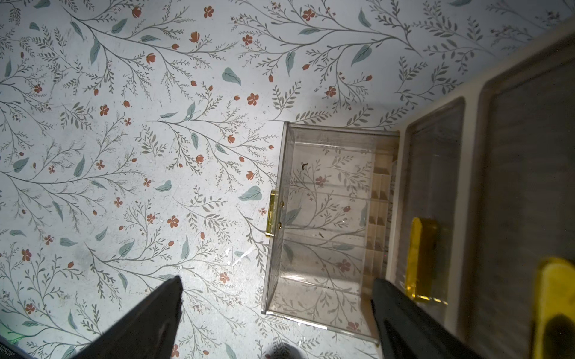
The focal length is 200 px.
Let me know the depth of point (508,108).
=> approx. 89 millimeters
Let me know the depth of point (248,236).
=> approx. 277 millimeters
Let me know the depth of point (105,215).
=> approx. 303 millimeters
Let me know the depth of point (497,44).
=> approx. 248 millimeters
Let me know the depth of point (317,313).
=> approx. 264 millimeters
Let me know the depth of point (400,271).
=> approx. 162 millimeters
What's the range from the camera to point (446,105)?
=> approx. 129 millimeters
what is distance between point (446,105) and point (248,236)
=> approx. 242 millimeters
